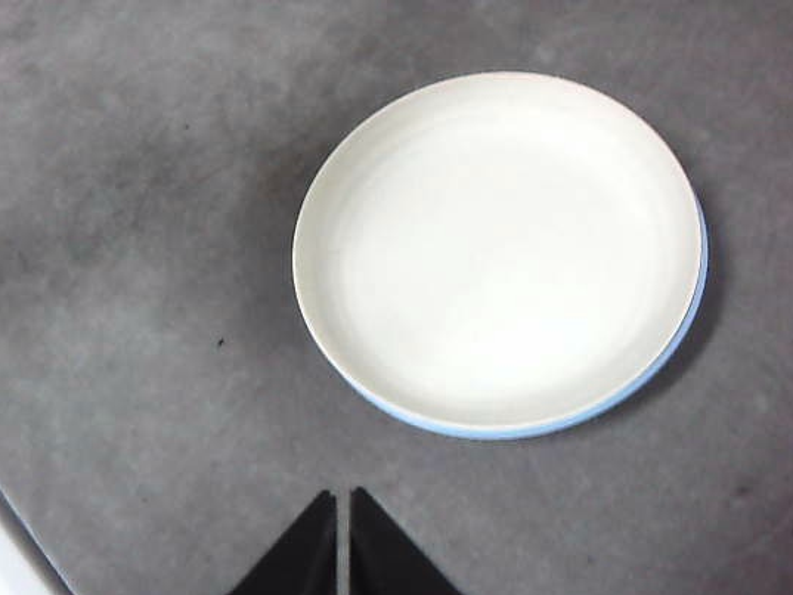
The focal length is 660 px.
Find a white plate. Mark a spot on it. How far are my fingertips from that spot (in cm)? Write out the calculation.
Where the fingertips would meet: at (344, 512), depth ~ 12.3 cm
White plate: at (499, 259), depth ~ 36.1 cm
Forward = object depth - fingertip depth = 36.1 - 12.3 = 23.8 cm
Right of the fingertips ~ 8.6 cm
Down from the fingertips ~ -8.0 cm
Total distance = sqrt(forward**2 + right**2 + down**2) = sqrt(23.8**2 + 8.6**2 + (-8.0)**2) = 26.5 cm
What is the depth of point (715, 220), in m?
0.35
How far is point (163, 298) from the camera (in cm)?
42.5
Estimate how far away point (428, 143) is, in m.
0.40
